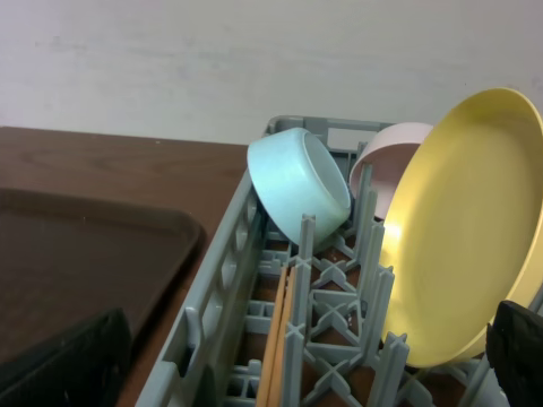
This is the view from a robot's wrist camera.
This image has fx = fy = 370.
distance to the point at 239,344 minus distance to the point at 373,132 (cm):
-19.2
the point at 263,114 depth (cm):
59.0
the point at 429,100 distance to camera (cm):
54.6
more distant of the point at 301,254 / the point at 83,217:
point at 83,217
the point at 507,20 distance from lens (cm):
47.9
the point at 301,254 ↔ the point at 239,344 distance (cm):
8.0
